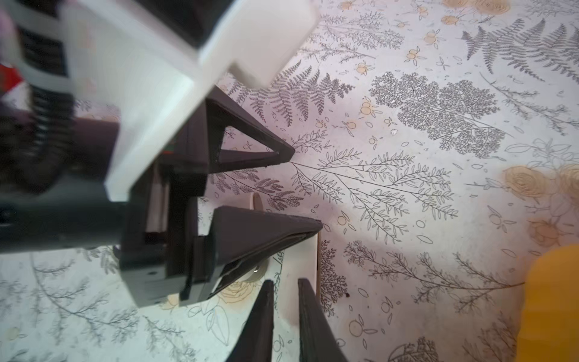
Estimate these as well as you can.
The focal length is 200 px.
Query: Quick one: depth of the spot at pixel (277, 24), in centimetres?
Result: I'd estimate 5.2 cm.
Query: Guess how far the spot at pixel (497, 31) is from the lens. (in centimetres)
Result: 24.1 cm or so.
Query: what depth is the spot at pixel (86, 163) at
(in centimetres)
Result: Approximately 7.7 cm.
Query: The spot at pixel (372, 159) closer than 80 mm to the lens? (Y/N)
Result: N.
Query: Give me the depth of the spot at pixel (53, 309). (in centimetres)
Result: About 18.1 cm from the camera.
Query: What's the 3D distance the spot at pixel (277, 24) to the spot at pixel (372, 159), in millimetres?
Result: It's about 169 mm.
